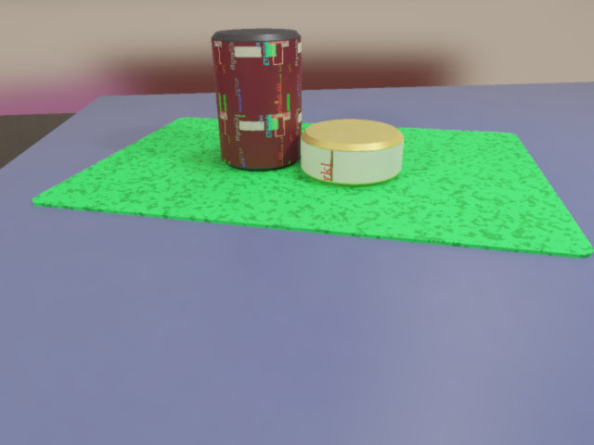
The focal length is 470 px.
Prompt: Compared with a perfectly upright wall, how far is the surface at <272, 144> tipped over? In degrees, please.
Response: 0

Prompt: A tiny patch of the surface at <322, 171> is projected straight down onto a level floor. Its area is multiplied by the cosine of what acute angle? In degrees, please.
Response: 90

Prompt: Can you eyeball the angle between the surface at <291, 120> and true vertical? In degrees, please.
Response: 0

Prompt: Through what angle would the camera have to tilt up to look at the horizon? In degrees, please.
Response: 26

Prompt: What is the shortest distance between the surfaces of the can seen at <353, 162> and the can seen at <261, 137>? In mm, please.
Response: 5

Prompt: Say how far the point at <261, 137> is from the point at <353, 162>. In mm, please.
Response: 82

